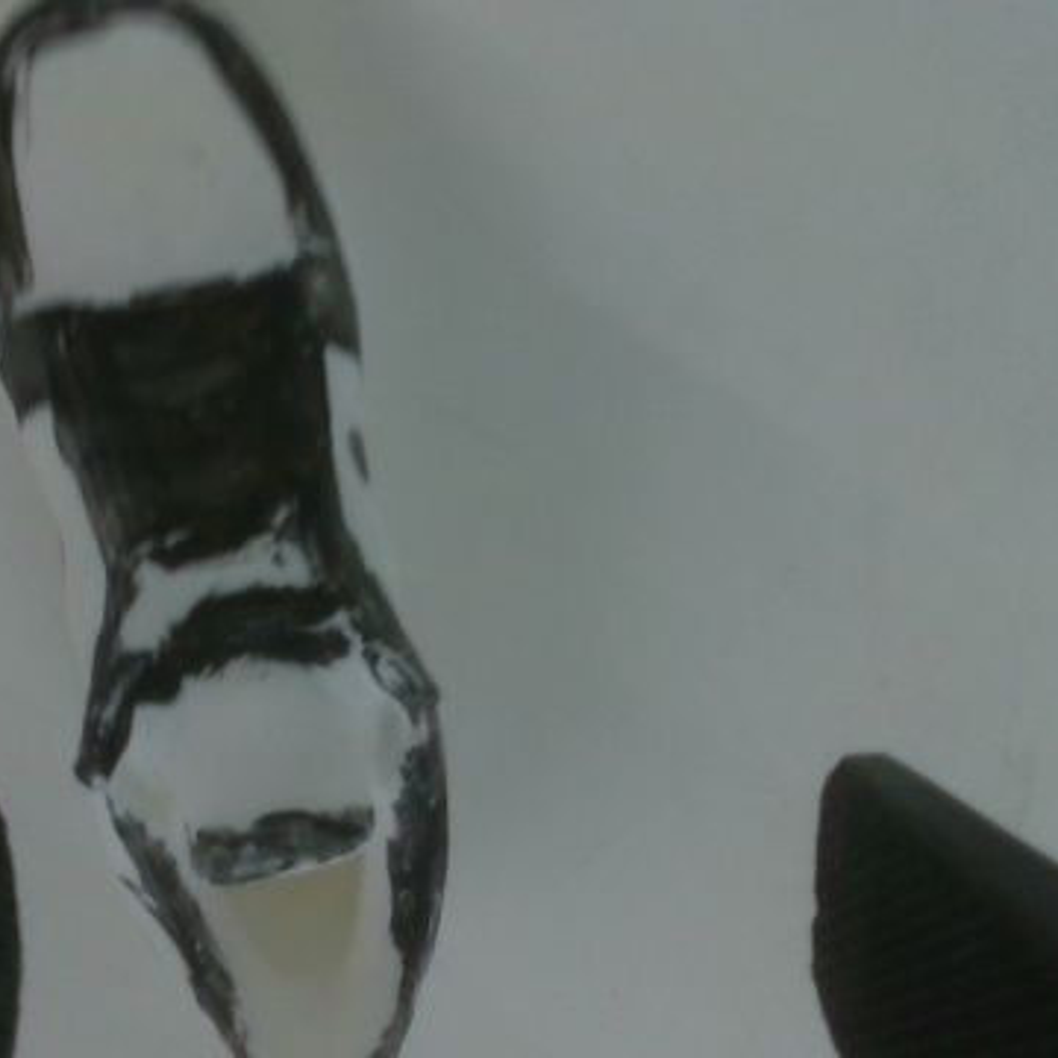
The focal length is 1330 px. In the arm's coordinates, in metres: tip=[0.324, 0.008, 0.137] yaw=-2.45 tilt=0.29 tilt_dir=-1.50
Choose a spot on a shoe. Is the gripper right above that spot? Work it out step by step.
Shoe: at (260, 768)
Going straight down, the gripper lands at: (369, 722)
Offset right in the image ≈ -0.013 m
Offset up in the image ≈ -0.003 m
Image right, in the arm's axes = (cos(yaw), sin(yaw)) = (cos(-2.45), sin(-2.45)) = (-0.770, -0.638)
Image up, in the arm's axes = (-sin(yaw), cos(yaw)) = (0.638, -0.770)
Move = offset right × image right + offset up × image up = -0.013 × (-0.770, -0.638) + (-0.003) × (0.638, -0.770) = (0.008, 0.011) m
New position = tip + move = (0.324, 0.008) + (0.008, 0.011) = (0.332, 0.019) m
Distance to move = √(0.008² + 0.011²) = 0.014 m
Lined up (within 0.02 m)? 0.014 < 0.02, so yes
